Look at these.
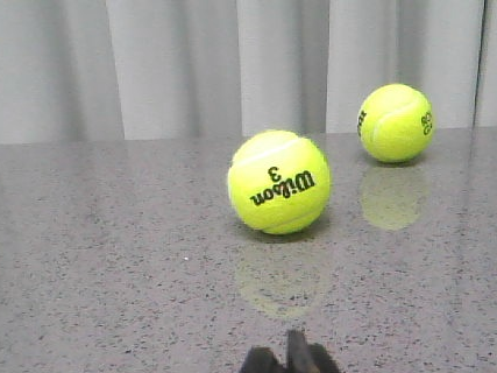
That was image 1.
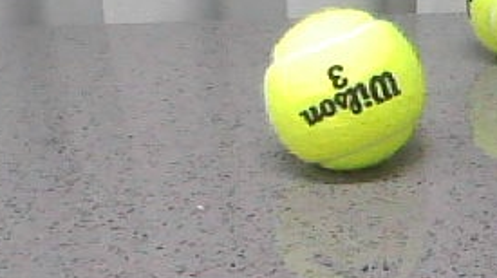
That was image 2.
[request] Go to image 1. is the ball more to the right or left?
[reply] right
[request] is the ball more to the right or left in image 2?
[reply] right
